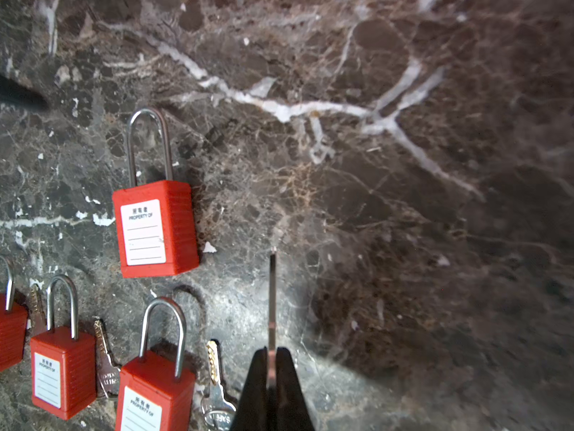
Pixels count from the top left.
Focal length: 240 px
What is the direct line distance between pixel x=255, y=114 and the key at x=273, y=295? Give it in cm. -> 8.4
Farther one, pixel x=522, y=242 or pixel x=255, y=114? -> pixel x=255, y=114
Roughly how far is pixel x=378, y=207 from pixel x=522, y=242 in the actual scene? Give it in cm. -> 5.1
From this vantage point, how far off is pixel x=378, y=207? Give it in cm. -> 11.0
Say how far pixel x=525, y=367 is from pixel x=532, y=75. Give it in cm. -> 10.0
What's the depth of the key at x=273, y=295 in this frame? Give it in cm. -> 10.9
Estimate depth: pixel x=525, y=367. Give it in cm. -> 9.7
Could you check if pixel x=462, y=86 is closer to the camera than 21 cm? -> Yep
